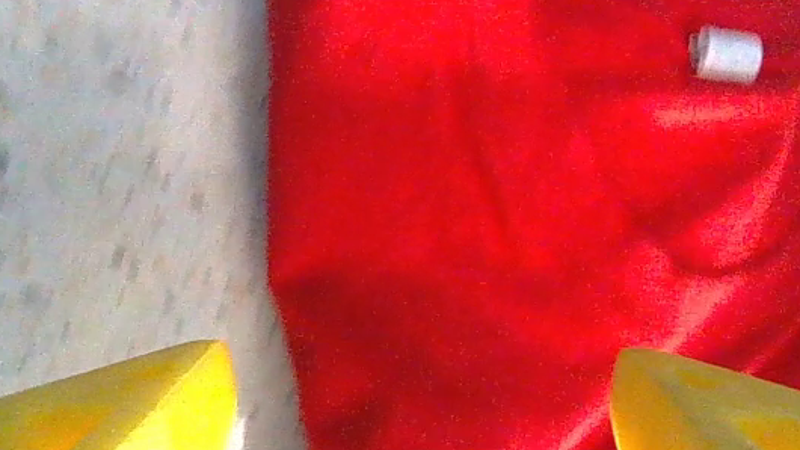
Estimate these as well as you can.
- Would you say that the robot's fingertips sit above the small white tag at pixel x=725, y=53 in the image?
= no
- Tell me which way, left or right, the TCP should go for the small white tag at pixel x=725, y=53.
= right
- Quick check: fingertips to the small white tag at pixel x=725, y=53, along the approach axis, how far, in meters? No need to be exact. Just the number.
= 0.10
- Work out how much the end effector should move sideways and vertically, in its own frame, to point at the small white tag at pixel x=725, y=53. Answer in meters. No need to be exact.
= right: 0.09, up: 0.02
